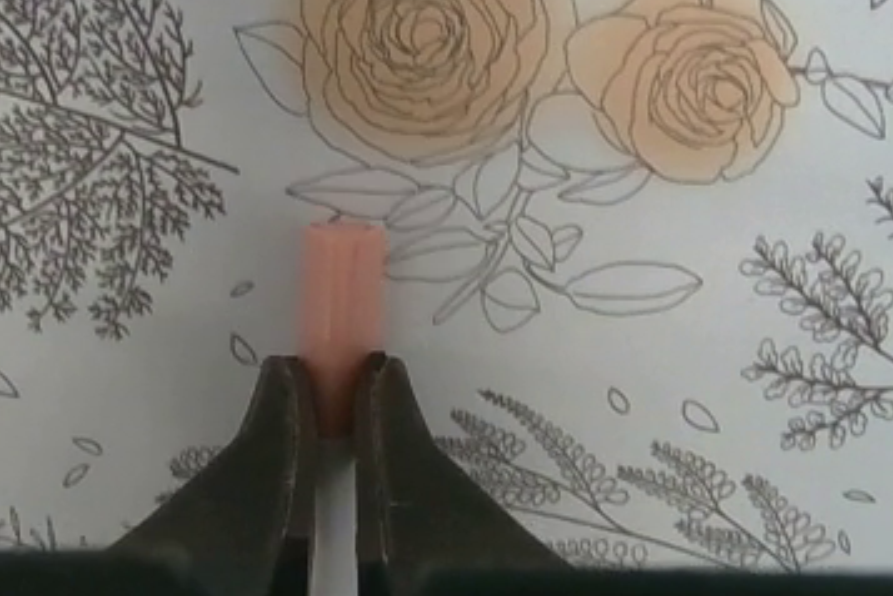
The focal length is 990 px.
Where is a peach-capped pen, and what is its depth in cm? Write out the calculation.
Location: (341, 251)
Edge pixels: (298, 327), (380, 330)
Span in the image = √((380 − 298)² + (330 − 327)²) = 82 px
Actual span ≈ 1.3 cm
Distance from the camera = focal length × actual span ÷ span in the image = 990 × 1.3 ÷ 82 = 15.7 cm
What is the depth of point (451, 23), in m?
0.144
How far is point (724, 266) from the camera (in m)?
0.149
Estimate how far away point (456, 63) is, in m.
0.145
